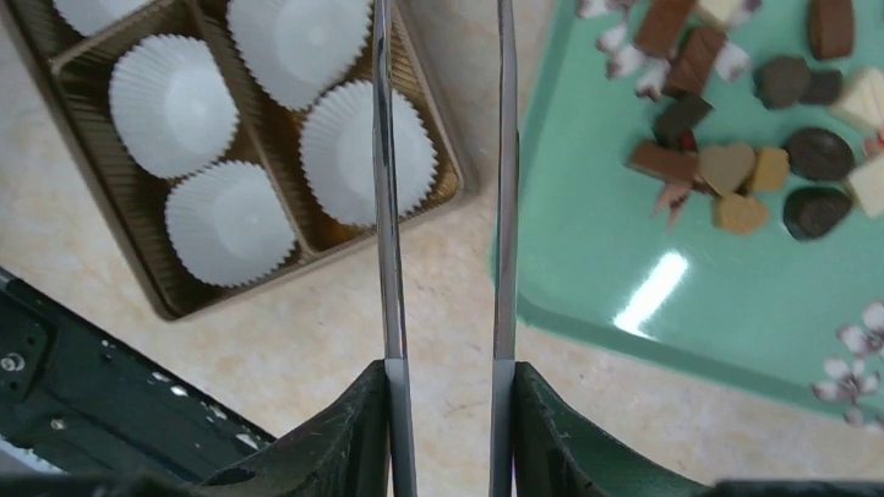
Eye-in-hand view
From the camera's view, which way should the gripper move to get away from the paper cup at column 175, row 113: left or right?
right
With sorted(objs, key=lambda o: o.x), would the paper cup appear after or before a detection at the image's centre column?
before
